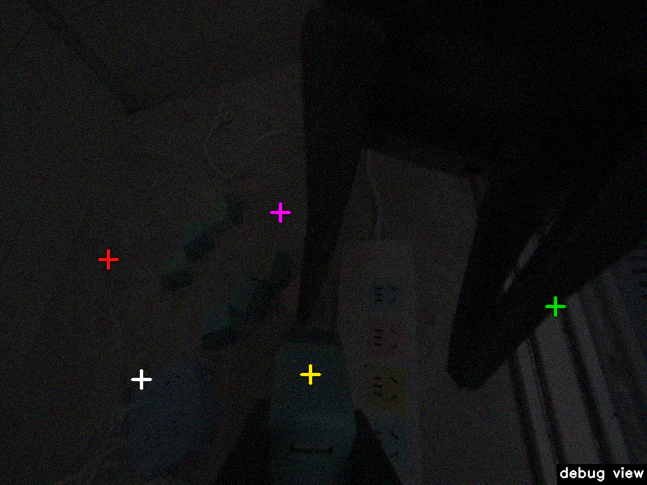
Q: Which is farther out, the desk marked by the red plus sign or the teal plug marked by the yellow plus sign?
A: The desk
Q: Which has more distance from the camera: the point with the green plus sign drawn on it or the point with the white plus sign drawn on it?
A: The point with the white plus sign drawn on it
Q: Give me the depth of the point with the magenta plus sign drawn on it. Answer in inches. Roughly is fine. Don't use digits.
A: Sixteen inches
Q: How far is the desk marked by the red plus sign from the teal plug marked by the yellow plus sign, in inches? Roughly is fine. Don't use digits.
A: Twenty-one inches
